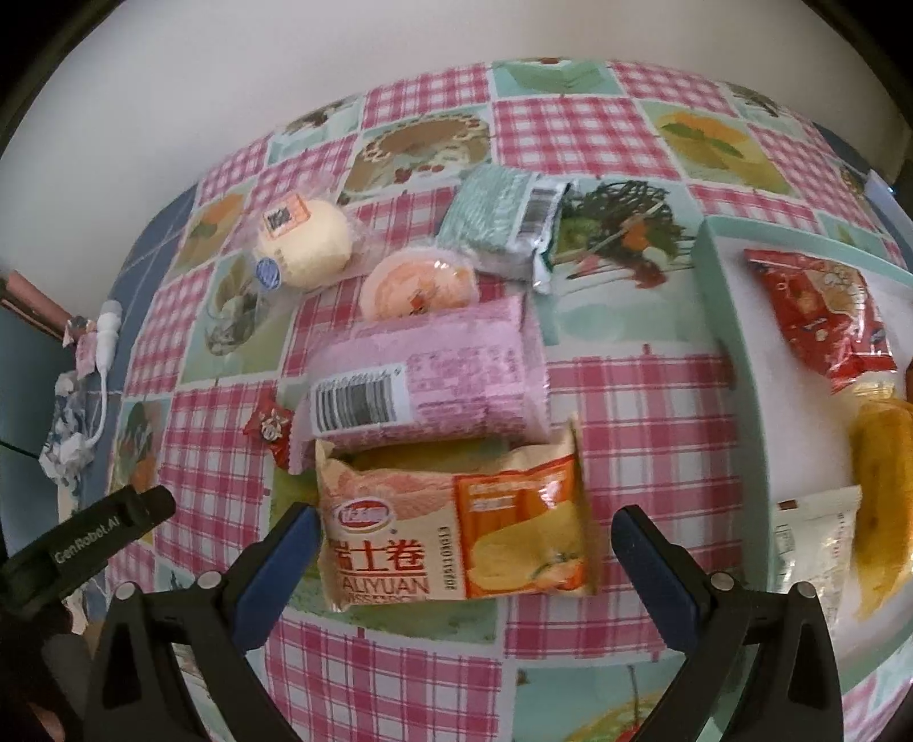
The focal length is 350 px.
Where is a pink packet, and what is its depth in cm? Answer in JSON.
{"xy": [464, 372], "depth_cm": 11.6}
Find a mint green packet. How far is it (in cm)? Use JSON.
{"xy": [502, 217], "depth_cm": 14.3}
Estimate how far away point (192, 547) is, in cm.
15.7
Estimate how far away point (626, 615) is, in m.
0.106
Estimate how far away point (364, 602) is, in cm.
9.7
